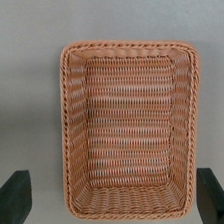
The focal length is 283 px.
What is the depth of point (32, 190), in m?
0.585
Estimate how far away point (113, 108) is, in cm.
56.4
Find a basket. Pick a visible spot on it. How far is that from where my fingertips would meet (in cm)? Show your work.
Where the fingertips would meet: at (114, 174), depth ≈ 16.4 cm
Basket: at (129, 129), depth ≈ 56.9 cm
Forward = object depth − fingertip depth = 56.9 − 16.4 = 40.5 cm
Right of the fingertips ≈ 0.5 cm
Down from the fingertips ≈ 5.6 cm
Total distance = √(forward² + right² + down²) = √(40.5² + 0.5² + 5.6²) = 40.9 cm
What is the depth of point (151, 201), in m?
0.561
